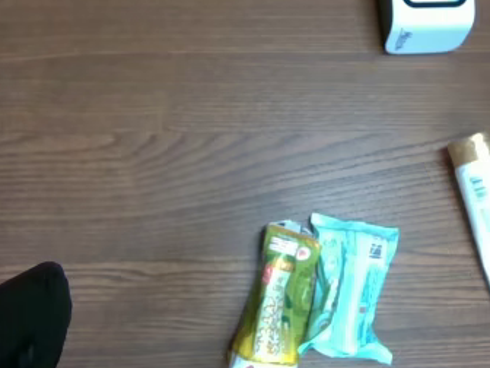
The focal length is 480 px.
**Question:** Robot, is the teal packet under 800 millimetres from your finger tips? Write 1 for yes and 0 for no.
**Answer:** 1

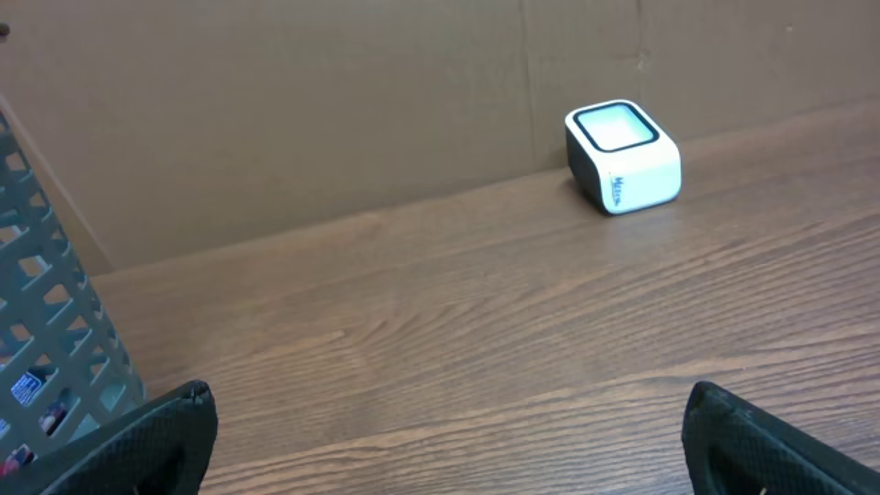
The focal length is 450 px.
**Question:** Robot, is the grey plastic basket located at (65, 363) under 160 millimetres from your finger tips? Write 1 for yes and 0 for no.
**Answer:** 0

